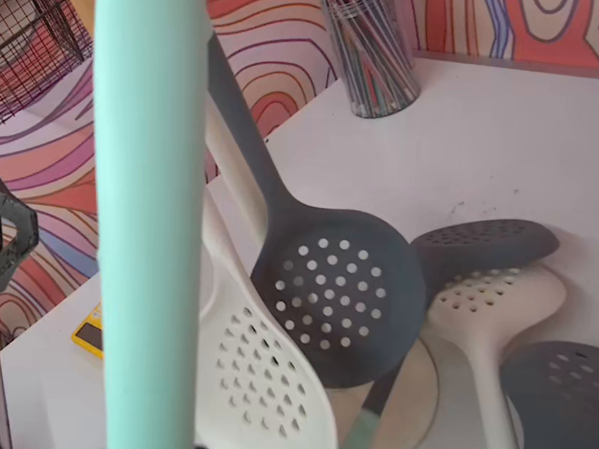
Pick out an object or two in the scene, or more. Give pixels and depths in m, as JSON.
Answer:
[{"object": "skimmer", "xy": [153, 184], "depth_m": 0.061}]

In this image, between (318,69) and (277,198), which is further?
(318,69)

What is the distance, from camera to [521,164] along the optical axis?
560 mm

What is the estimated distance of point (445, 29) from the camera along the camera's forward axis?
2.461ft

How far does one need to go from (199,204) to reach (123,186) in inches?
0.44

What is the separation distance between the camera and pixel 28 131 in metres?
0.579

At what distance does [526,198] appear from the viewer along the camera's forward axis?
0.529m

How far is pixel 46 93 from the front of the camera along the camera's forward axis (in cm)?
57.8

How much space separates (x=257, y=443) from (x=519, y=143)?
0.414m

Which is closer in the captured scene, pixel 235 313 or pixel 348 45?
pixel 235 313

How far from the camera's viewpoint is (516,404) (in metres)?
0.332

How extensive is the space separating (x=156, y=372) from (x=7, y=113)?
617 mm

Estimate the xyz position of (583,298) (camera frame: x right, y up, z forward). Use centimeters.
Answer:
(19.6, -4.9, 44.4)

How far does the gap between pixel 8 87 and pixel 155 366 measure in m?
0.615

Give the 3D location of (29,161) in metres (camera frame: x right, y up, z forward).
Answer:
(-0.372, 0.082, 0.593)

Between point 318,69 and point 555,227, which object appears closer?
point 555,227

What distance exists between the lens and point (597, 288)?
0.447 metres

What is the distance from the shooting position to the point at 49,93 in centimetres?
58.0
